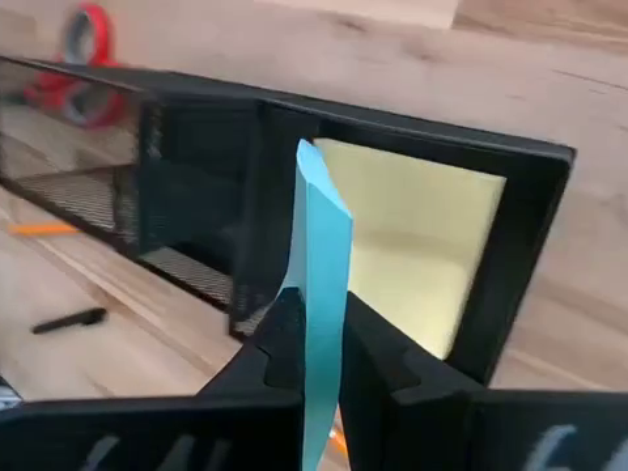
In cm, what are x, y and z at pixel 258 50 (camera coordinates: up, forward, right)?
(9.1, 20.8, -2.8)

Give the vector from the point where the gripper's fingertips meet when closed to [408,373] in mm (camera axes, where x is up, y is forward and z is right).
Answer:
(-2, -44, 12)

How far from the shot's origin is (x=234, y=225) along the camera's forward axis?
0.779 ft

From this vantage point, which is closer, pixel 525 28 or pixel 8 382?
pixel 525 28

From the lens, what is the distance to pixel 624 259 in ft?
0.51

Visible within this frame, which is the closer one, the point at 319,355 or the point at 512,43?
the point at 319,355

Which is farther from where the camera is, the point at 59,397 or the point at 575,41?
the point at 59,397

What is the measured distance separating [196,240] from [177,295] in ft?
0.18

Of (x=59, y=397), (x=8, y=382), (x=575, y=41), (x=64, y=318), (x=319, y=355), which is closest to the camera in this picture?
(x=319, y=355)

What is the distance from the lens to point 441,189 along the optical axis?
16.1 cm

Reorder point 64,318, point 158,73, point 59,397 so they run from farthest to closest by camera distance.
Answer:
point 59,397 → point 64,318 → point 158,73

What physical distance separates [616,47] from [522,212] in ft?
0.19

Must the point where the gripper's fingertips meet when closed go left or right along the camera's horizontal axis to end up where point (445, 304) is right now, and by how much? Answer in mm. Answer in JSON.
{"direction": "right", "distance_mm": 50}

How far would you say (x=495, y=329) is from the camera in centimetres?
17.2

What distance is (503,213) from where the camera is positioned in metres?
0.15

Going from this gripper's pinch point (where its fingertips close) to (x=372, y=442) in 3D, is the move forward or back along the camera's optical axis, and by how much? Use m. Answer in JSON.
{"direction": "back", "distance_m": 0.042}

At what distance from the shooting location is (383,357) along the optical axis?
2.79 inches

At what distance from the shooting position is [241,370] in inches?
2.57

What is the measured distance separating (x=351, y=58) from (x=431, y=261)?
0.09 m

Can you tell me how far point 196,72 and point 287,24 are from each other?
6.3cm

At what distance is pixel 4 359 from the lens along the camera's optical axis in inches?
18.65

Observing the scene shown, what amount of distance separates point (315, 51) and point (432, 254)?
4.10 inches

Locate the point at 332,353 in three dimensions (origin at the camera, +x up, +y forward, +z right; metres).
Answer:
(-0.024, 0.086, 0.004)

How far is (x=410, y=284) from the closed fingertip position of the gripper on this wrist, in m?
0.08

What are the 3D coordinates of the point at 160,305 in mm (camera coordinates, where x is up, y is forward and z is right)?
(-50, 295, -110)

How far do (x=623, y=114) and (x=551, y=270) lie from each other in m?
0.06

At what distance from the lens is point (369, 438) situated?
0.07 meters
